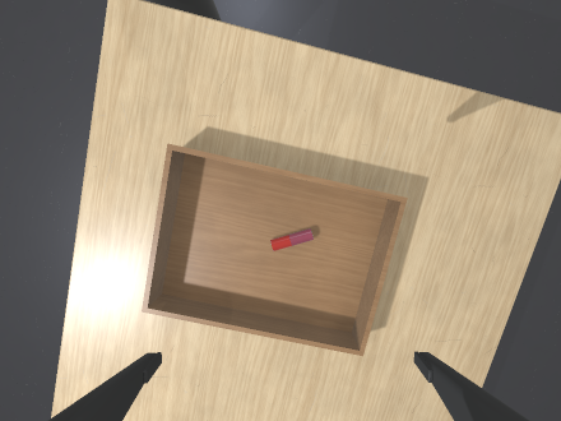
In the camera picture, the jaws need to travel toward pixel column 283, row 149 by going up.
In the camera picture, the jaws need to travel toward pixel column 301, row 198 by going up.
The gap from the gripper tips to the bin near column 241, row 265 is around 30.2 centimeters.
Horizontally, pixel column 358, row 235 is offset from the gripper to the right.
Relative to the gripper, pixel column 301, row 198 is on the right.
The off-center distance of the battery near column 291, row 240 from the gripper centerline is 0.4 centimeters to the right.
Measured left/right from the fingertips, pixel column 283, row 149 sits 0.5 centimeters to the left.
